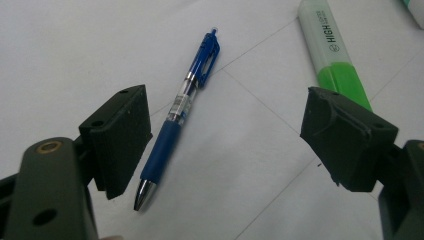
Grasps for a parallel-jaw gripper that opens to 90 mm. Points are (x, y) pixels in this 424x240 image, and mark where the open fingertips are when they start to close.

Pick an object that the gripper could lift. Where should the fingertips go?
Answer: [[163, 94], [208, 106]]

